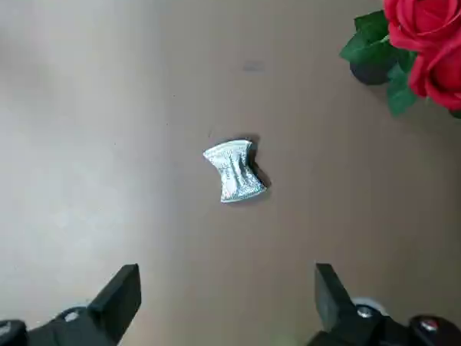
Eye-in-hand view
> How far ahead of your fingertips is the silver shiny cloth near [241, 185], counting only the way the gripper faces?
roughly 42.3 cm
> Would the tool's pointing direction hit within 2 cm of the silver shiny cloth?
no
